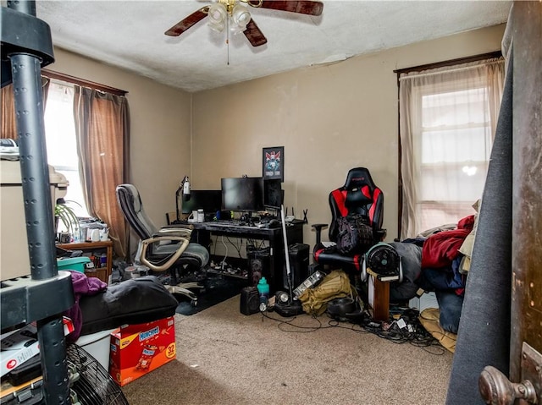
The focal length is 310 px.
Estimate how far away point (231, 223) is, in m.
3.785
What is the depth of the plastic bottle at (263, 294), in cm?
303.8
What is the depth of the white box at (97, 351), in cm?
158.9
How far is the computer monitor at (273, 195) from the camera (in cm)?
378.7
